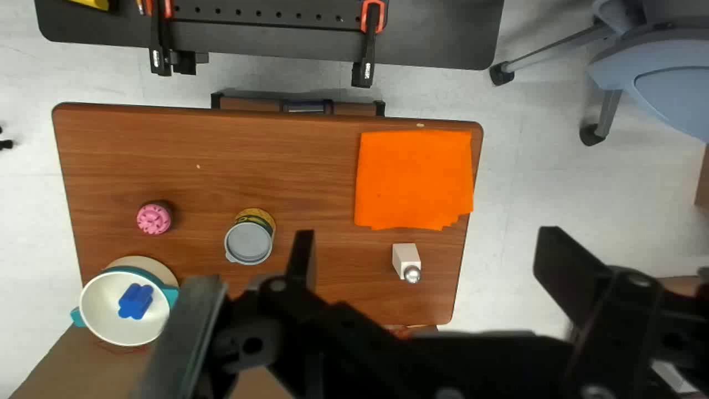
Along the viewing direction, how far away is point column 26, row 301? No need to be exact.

1.4 meters

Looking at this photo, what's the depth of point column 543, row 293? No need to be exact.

1.6 meters

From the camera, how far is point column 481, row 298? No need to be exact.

1.6 meters

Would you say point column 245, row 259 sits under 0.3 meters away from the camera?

no

